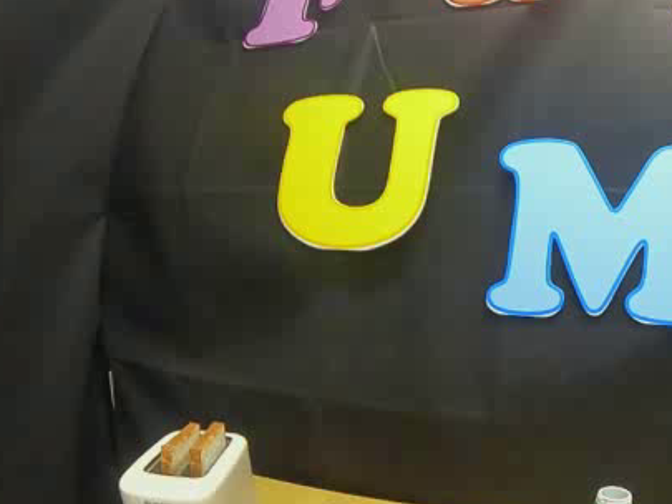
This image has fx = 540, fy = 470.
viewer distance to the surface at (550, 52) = 775 mm.
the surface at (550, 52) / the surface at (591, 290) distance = 446 mm.
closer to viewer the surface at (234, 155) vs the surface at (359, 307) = The surface at (359, 307).
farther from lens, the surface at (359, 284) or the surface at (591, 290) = The surface at (359, 284).
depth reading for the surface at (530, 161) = 770 mm.
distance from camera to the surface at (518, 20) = 805 mm.
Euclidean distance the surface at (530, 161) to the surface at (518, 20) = 294 mm.
